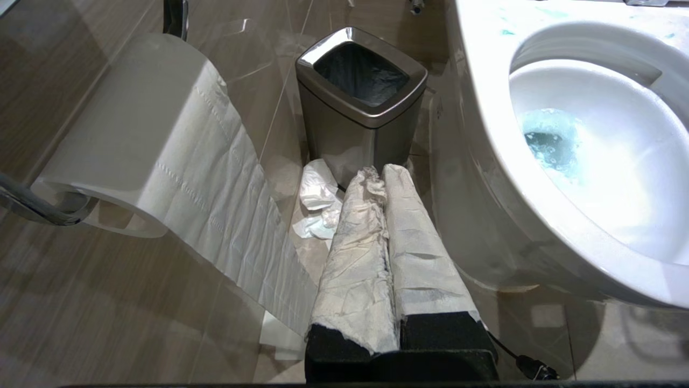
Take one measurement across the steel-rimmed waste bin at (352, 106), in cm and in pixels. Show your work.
Real size ≈ 24.8 cm
Edges: (303, 115), (422, 94)
Size in pixels = √((422 − 303)² + (115 − 94)²) = 121 px
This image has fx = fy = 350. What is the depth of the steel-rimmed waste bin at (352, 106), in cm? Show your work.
Distance = focal length × real size ÷ size in pixels = 350 × 24.8 ÷ 121 = 71.7 cm
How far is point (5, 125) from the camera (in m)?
0.195
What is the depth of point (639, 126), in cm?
55.7
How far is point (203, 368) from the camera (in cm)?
45.0
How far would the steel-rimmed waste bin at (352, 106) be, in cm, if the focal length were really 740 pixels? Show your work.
Distance = focal length × real size ÷ size in pixels = 740 × 24.8 ÷ 121 = 151.7 cm
